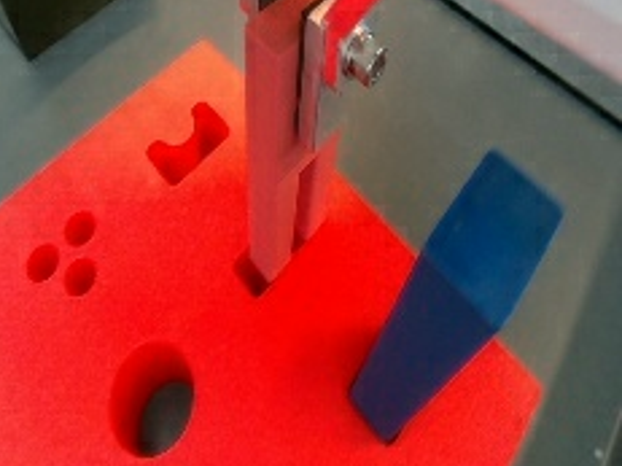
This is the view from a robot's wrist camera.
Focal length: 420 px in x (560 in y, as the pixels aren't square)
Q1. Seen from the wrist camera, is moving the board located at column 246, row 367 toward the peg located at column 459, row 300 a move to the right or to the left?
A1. Right.

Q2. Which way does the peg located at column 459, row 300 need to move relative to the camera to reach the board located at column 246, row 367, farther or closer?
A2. Farther.

